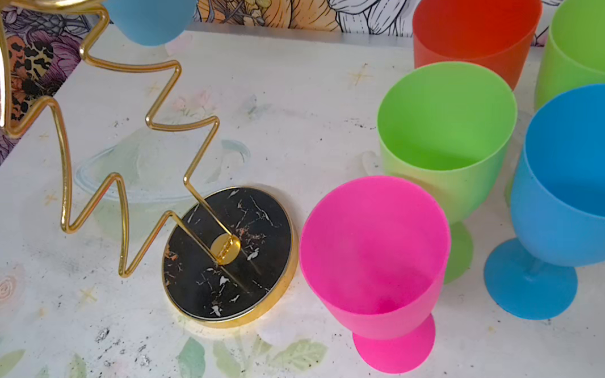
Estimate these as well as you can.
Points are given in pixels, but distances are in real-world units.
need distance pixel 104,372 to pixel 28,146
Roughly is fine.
42 cm
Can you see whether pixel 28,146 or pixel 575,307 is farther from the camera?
Pixel 28,146
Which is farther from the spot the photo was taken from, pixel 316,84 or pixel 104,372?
Pixel 316,84
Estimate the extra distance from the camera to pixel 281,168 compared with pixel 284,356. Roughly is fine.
13 cm
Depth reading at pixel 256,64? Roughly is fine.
60 cm
